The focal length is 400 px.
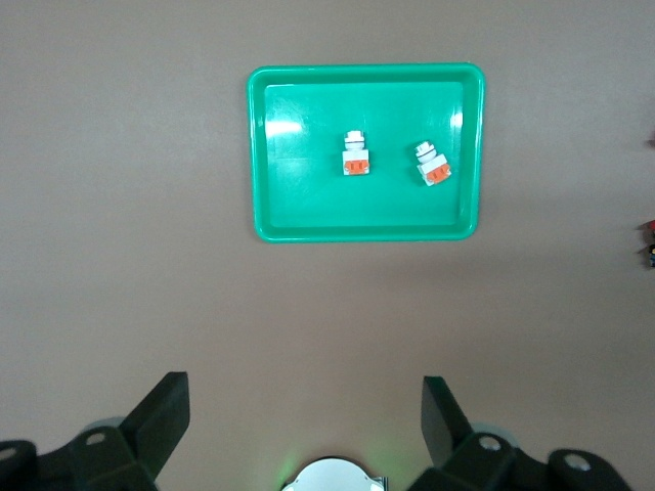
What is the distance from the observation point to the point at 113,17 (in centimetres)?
55.8

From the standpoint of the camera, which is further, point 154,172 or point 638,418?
point 638,418

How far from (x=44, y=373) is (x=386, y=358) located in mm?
591

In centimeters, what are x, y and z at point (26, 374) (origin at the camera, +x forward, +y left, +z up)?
(68.1, 52.8, -21.7)

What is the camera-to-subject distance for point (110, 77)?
576 millimetres

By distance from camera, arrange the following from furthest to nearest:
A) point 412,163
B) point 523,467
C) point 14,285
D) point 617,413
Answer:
point 617,413, point 14,285, point 412,163, point 523,467

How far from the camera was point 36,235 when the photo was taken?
0.627 metres

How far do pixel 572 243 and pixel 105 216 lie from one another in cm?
74.4

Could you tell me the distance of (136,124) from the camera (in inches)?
23.24

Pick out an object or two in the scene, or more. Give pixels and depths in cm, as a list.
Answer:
- green tray [306,205]: 61.9 cm

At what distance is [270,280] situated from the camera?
0.645 m

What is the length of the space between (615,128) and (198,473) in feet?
2.989

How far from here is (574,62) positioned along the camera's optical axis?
22.55 inches

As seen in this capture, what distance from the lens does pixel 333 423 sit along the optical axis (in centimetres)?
70.4

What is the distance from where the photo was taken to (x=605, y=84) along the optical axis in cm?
57.9

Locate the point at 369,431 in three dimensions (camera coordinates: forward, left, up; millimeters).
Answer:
(708, -70, -325)

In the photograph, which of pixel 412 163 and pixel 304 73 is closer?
pixel 304 73

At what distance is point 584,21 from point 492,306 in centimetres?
43.9
